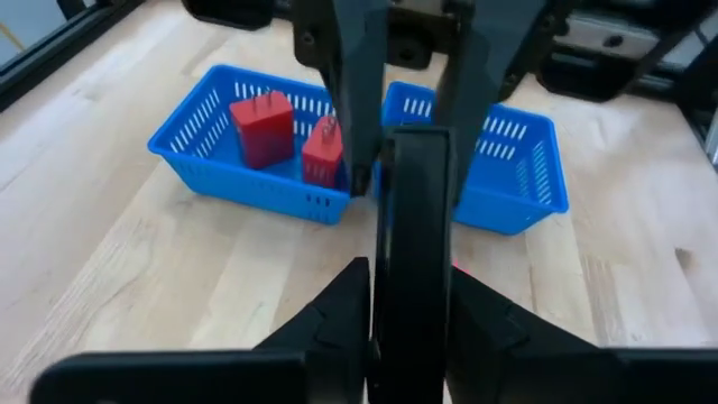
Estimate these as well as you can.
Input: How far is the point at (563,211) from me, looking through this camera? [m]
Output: Around 0.260 m.
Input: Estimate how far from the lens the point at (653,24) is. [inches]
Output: The point at (653,24) sits about 4.8 in away.
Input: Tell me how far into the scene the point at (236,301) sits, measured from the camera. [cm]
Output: The camera is 25.2 cm from the point at (236,301).
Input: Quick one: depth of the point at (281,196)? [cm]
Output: The camera is 27.3 cm from the point at (281,196).
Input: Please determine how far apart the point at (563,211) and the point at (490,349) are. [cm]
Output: Around 23.4 cm.
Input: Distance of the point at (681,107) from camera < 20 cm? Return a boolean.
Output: false
